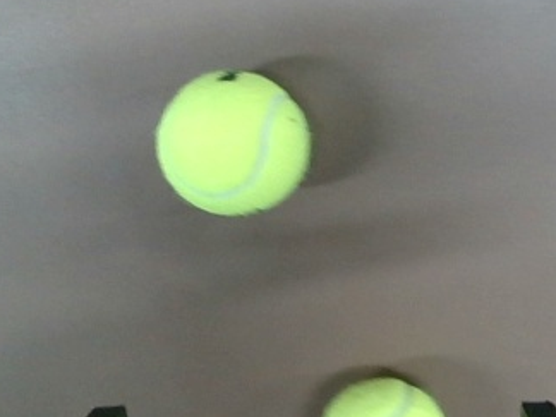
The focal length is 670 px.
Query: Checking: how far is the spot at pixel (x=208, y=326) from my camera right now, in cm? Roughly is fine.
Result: 39 cm
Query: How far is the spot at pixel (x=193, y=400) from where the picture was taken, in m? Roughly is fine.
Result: 0.41 m
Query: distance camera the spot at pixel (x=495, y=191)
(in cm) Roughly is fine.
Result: 33 cm
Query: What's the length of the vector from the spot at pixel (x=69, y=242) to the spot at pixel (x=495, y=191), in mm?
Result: 235 mm
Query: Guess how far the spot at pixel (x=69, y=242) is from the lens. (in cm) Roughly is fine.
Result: 39 cm
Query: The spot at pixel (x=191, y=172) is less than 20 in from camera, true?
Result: yes
